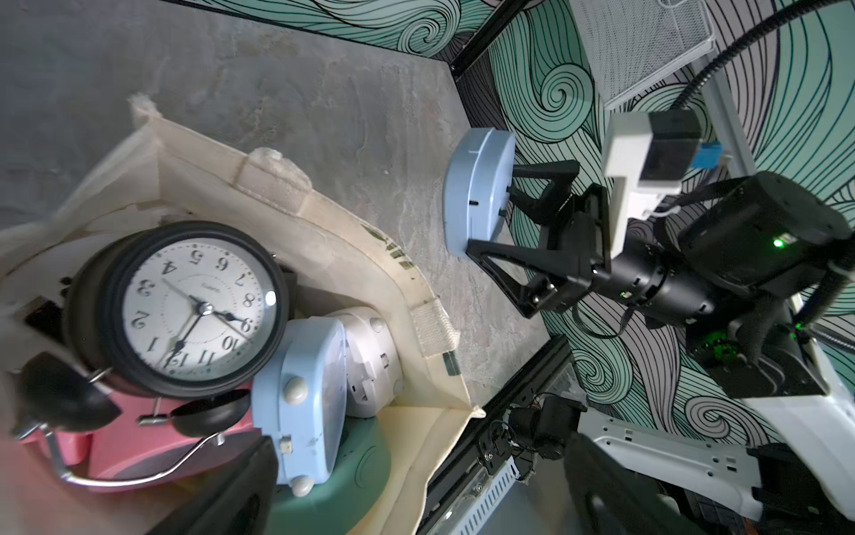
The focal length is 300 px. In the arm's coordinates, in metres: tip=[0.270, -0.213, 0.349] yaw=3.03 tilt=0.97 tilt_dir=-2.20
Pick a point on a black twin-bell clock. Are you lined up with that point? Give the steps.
Black twin-bell clock: at (185, 305)
Where the gripper would land, going straight down: (319, 416)
Error right in the picture ≈ -0.073 m
Error up in the picture ≈ 0.051 m
Picture right, in the arm's axes = (cos(yaw), sin(yaw)) = (cos(3.03), sin(3.03)) = (-0.994, 0.111)
Picture up, in the arm's axes = (-sin(yaw), cos(yaw)) = (-0.111, -0.994)
Move = error right × picture right + error up × picture up = -0.073 × (-0.994, 0.111) + 0.051 × (-0.111, -0.994) = (0.067, -0.059) m
Target = tip + move = (0.270, -0.213) + (0.067, -0.059) = (0.337, -0.272) m
Distance to move = √(0.067² + (-0.059)²) = 0.089 m
Lined up (within 0.02 m)? 0.089 ≥ 0.02, so no
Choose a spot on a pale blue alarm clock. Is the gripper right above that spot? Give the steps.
Pale blue alarm clock: at (477, 195)
Where the gripper would land, going straight down: (319, 416)
Error right in the picture ≈ 0.086 m
Error up in the picture ≈ 0.140 m
Picture right, in the arm's axes = (cos(yaw), sin(yaw)) = (cos(3.03), sin(3.03)) = (-0.994, 0.111)
Picture up, in the arm's axes = (-sin(yaw), cos(yaw)) = (-0.111, -0.994)
Move = error right × picture right + error up × picture up = 0.086 × (-0.994, 0.111) + 0.140 × (-0.111, -0.994) = (-0.101, -0.130) m
Target = tip + move = (0.270, -0.213) + (-0.101, -0.130) = (0.169, -0.343) m
Distance to move = √((-0.101)² + (-0.130)²) = 0.165 m
Lined up (within 0.02 m)? 0.165 ≥ 0.02, so no
